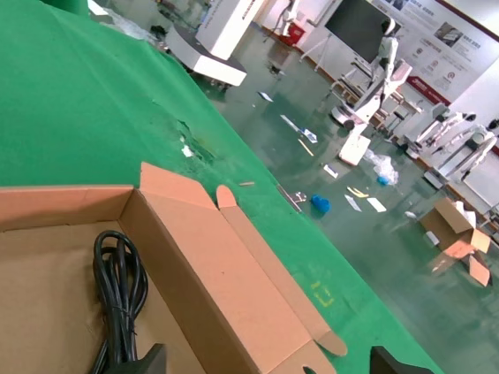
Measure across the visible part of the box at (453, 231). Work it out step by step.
Physical size ≈ 59.3 cm
Endpoints: (431, 211), (473, 250)
Size in pixels = √((473 - 431)² + (250 - 211)²) = 57 px
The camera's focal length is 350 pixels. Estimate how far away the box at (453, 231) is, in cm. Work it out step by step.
Distance = focal length × physical size / size in pixels = 350 × 59.3 / 57 = 364.1 cm
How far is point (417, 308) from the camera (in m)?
2.512
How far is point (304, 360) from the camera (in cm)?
37.9
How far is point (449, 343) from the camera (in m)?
2.442
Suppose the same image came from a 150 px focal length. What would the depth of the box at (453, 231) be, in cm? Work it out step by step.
Distance = focal length × physical size / size in pixels = 150 × 59.3 / 57 = 156.1 cm
